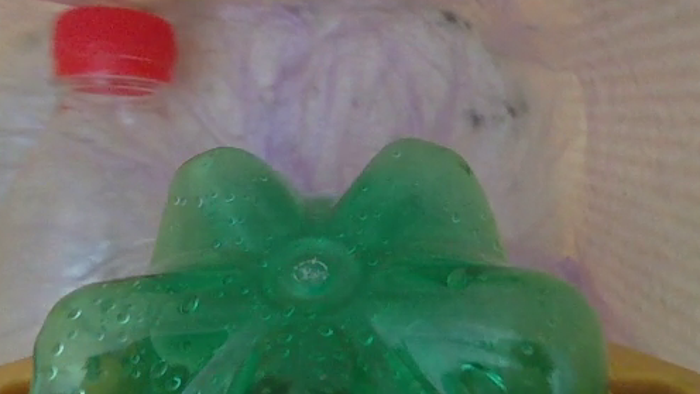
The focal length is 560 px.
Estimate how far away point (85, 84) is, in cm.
14.6
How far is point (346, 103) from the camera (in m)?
0.177
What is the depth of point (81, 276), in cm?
18.3
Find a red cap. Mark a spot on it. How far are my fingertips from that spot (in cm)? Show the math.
Where the fingertips would meet: at (340, 345), depth ≈ 9.4 cm
Red cap: at (115, 50), depth ≈ 13.9 cm
Ahead = object depth − fingertip depth = 13.9 − 9.4 = 4.5 cm
Right of the fingertips ≈ -5.7 cm
Down from the fingertips ≈ -5.8 cm
Distance = √(ahead² + right² + down²) = √(4.5² + (-5.7)² + (-5.8)²) = 9.3 cm
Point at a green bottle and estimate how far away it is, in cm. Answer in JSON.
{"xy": [312, 346], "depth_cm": 5.7}
